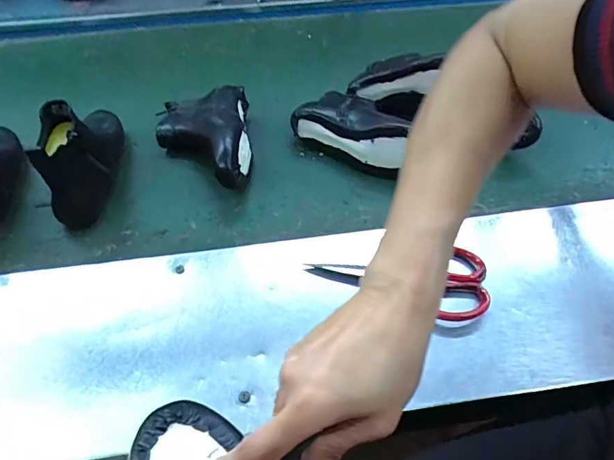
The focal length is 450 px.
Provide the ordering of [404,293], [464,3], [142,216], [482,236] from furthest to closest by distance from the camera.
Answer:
[464,3], [142,216], [482,236], [404,293]

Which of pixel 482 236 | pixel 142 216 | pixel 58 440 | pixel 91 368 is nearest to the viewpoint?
pixel 58 440

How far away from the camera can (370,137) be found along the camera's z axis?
668 millimetres

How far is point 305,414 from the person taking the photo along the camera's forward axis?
23.3 cm

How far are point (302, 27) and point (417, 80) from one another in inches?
16.13

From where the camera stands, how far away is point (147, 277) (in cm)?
52.9

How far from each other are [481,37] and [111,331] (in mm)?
443

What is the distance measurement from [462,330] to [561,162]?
363 mm

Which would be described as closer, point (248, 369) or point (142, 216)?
point (248, 369)

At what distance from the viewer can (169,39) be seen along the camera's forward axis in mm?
932

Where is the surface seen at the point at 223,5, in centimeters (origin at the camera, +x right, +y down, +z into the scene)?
(-20.4, -54.8, 110.6)

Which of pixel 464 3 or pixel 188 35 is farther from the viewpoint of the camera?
pixel 464 3

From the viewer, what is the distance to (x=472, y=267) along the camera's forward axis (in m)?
0.516

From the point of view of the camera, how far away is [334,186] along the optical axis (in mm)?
678

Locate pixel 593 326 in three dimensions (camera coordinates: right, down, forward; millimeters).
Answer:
(305, 103, 479)

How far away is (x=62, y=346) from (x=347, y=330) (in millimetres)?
360

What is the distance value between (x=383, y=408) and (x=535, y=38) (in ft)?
0.810

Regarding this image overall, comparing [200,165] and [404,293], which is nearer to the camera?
[404,293]

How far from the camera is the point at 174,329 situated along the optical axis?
0.490 m

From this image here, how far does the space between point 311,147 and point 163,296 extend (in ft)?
1.151

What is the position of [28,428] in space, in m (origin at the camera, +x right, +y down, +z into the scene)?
(-0.258, 0.184, 0.419)

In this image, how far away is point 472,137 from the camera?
0.296 meters

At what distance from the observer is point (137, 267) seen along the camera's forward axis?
53.6 cm
